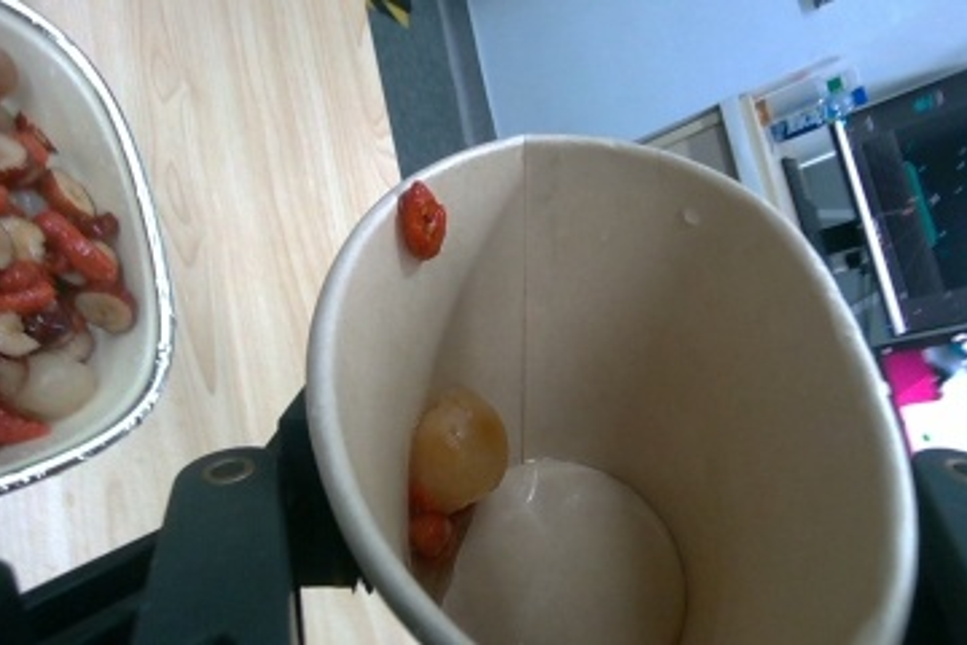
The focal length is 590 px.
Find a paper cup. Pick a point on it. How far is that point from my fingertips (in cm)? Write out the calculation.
Where the fingertips would meet: pixel (557, 356), depth ≈ 11.2 cm
Paper cup: pixel (616, 391), depth ≈ 13.6 cm
Ahead = object depth − fingertip depth = 13.6 − 11.2 = 2.4 cm
Right of the fingertips ≈ 1.6 cm
Down from the fingertips ≈ 0.9 cm
Straight-line distance = √(ahead² + right² + down²) = √(2.4² + 1.6² + 0.9²) = 3.0 cm
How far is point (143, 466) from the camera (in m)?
0.280
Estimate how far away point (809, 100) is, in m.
1.327
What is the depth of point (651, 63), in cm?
139.9
